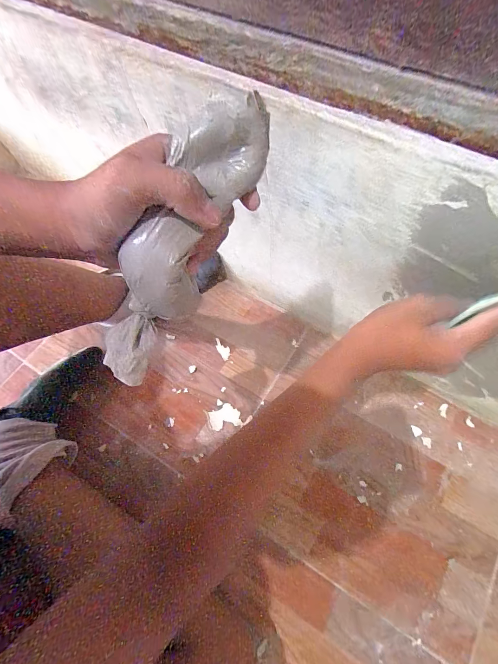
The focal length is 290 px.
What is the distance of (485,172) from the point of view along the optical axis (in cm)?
22.3

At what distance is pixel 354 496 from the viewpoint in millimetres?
399

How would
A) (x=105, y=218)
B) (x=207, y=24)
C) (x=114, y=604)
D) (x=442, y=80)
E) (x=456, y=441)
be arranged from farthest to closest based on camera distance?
(x=456, y=441)
(x=114, y=604)
(x=207, y=24)
(x=442, y=80)
(x=105, y=218)

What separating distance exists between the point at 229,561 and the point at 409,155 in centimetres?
50.3

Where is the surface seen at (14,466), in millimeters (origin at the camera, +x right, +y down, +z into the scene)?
(-319, 188, 380)

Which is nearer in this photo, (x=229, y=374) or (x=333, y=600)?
(x=333, y=600)

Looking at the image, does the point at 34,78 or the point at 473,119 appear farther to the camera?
the point at 34,78

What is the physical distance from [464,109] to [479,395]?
0.369m

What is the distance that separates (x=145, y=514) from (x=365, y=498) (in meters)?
0.329

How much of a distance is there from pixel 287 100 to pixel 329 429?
0.406 m

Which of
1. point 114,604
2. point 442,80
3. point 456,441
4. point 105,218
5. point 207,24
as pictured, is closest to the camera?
point 105,218

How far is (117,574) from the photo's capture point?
0.354 m

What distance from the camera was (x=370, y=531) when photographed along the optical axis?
1.229 feet

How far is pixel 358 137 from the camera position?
25.1 cm

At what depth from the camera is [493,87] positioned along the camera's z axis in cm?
21.7

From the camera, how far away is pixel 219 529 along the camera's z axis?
0.391 metres

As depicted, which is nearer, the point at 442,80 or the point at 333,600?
the point at 442,80

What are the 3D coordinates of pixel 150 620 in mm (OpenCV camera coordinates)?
(-123, 361, 317)

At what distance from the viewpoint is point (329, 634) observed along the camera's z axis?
0.321m

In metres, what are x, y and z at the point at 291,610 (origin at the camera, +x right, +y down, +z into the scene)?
(0.056, 0.373, 0.336)

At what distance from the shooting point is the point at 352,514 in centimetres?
38.7

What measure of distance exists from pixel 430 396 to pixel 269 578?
0.376 metres

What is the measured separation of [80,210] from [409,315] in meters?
0.245
